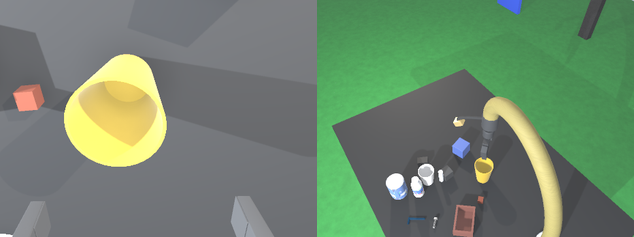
From where this photo was taken, how far away is pixel (176, 108) (cm)? -> 35.3 centimetres
Which object has the greater depth, pixel (194, 57) or pixel (188, 213)? -> pixel (188, 213)
What's the depth of the cube near (29, 98) in this frame (cm)? -> 32.1 centimetres
From where this photo was taken, how far away is pixel (146, 125) (cm)? -> 28.9 centimetres
For the log: distance between pixel (188, 213) and the cup near (117, 114) (cm)? -> 21.0 centimetres
Tell me the distance from the camera to the cup near (117, 114). [cm] -> 32.0 centimetres
